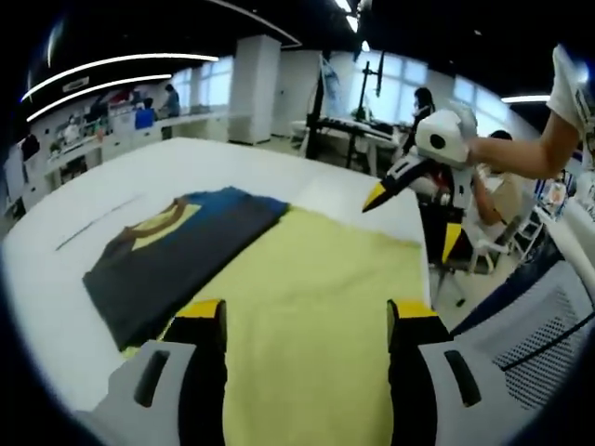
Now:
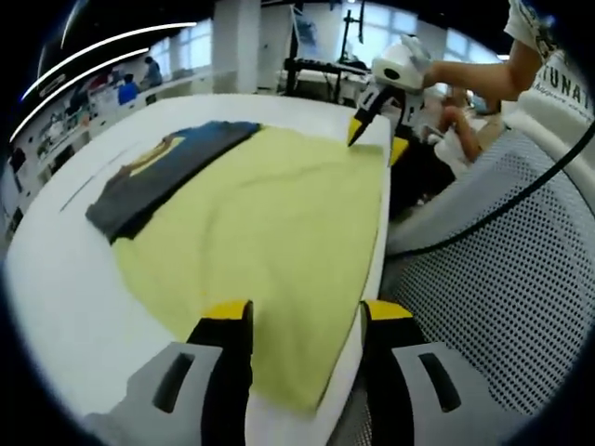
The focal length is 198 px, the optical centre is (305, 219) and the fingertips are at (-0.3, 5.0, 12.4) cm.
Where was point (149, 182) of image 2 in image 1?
[158, 272]
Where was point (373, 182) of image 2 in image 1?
[413, 289]
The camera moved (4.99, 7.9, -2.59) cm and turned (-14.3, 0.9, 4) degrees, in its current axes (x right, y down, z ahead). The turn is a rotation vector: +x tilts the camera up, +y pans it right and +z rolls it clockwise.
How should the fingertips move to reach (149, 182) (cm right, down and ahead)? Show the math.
Match in image 1: (158, 272)
Lens distortion: too large to triangulate
Depth ≈ 21.3 cm
Right of the camera ≈ -22.3 cm
Down from the camera ≈ -5.2 cm
Offset = (right, down, depth) − fingertips = (-22.3, -5.2, 21.3) − (-0.3, 5.0, 12.4) = (-22.0, -10.2, 8.9) cm
Between the fingers? no
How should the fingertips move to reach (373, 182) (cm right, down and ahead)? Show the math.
Match in image 1: (413, 289)
Lens distortion: too large to triangulate
Depth ≈ 25.4 cm
Right of the camera ≈ 9.2 cm
Down from the camera ≈ -5.0 cm
Offset = (right, down, depth) − fingertips = (9.2, -5.0, 25.4) − (-0.3, 5.0, 12.4) = (9.5, -10.0, 13.0) cm
Between the fingers? no
